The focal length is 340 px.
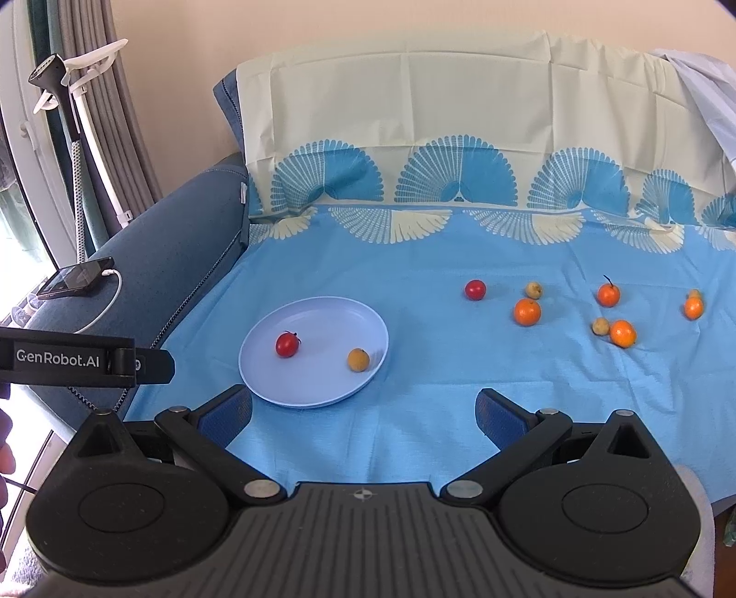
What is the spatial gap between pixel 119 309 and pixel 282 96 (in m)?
0.56

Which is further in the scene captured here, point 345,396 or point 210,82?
point 210,82

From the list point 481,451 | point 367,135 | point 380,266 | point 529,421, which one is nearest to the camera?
point 529,421

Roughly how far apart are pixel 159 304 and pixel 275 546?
527 millimetres

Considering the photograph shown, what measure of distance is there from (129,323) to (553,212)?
2.673 feet

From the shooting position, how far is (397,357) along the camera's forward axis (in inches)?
17.02

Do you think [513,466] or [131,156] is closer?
[513,466]

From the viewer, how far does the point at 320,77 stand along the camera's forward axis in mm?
615

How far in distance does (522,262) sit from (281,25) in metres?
0.80

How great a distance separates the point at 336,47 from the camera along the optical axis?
0.58 m

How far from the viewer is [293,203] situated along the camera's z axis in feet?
2.44

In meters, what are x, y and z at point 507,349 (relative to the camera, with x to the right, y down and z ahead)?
(0.182, 0.052, 0.413)

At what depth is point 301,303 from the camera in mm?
503

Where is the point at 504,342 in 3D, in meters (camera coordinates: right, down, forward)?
(0.181, 0.045, 0.423)

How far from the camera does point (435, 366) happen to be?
1.350 feet

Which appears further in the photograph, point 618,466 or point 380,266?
point 380,266

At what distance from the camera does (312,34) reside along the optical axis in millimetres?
638

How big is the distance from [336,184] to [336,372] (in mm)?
466

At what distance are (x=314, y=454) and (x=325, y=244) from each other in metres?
0.43

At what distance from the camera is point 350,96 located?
62.9 centimetres

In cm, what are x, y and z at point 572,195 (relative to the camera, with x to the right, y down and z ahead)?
(46.6, -25.4, 64.3)

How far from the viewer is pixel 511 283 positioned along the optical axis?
1.679 feet

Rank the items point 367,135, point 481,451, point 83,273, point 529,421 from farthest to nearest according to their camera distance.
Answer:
point 367,135
point 83,273
point 481,451
point 529,421
